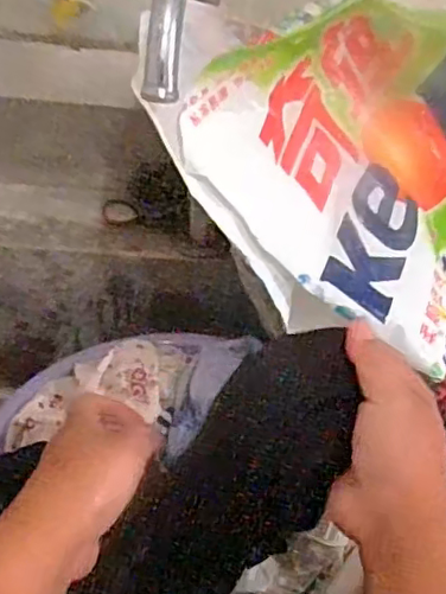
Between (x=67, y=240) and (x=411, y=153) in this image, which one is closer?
(x=411, y=153)

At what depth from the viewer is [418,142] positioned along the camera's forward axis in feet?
1.842

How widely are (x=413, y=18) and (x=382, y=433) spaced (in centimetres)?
31.4

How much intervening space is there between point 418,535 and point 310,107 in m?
0.332

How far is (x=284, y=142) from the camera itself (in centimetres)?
52.7

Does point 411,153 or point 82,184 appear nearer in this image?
point 411,153

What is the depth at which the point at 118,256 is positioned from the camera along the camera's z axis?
642mm

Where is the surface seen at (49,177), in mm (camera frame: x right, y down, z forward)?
(-160, -108, 664)

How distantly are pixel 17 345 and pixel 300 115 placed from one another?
1.180 feet

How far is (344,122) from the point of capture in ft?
1.840

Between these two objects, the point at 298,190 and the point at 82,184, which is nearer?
the point at 298,190

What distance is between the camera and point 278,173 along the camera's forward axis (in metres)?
0.522

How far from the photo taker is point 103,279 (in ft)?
2.141

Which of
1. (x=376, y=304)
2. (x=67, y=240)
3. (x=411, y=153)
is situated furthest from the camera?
(x=67, y=240)

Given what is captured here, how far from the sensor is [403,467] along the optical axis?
35.2 cm

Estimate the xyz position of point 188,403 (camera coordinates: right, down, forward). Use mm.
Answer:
(-30, 91, 589)

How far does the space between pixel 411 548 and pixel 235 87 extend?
325mm

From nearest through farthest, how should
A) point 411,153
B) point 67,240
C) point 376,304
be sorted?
point 376,304, point 411,153, point 67,240

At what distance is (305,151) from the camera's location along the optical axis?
0.537 m

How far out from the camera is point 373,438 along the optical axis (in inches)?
14.52

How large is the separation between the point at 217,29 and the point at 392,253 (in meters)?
0.201

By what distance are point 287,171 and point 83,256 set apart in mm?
212

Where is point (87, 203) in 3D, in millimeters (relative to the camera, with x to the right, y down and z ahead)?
(-127, -85, 667)
